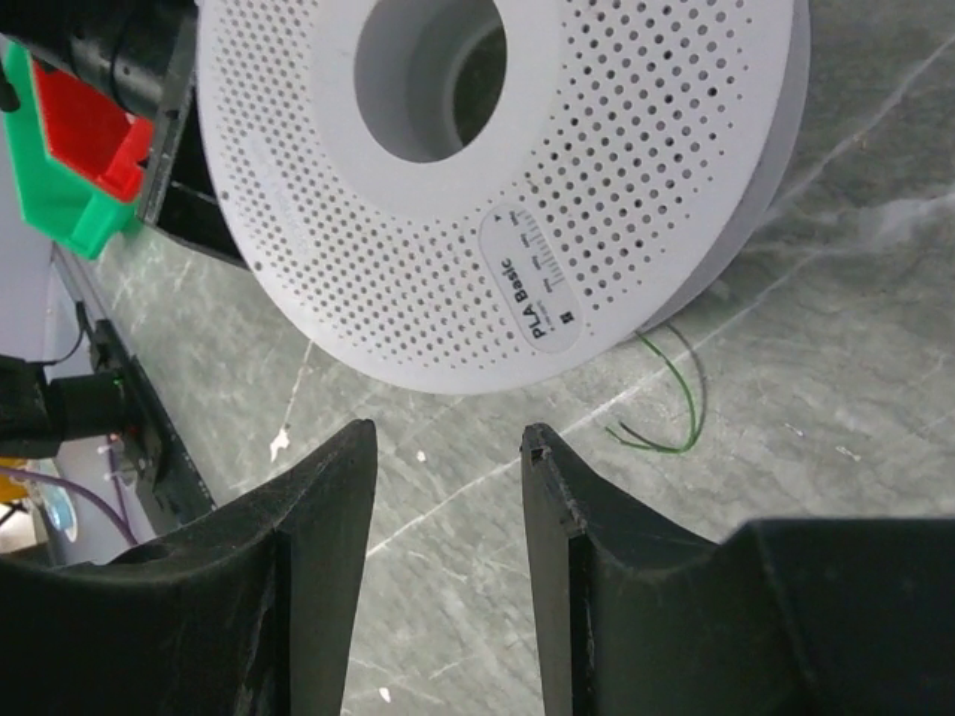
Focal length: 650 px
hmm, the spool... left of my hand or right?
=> right
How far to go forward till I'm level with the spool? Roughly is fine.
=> about 8 cm
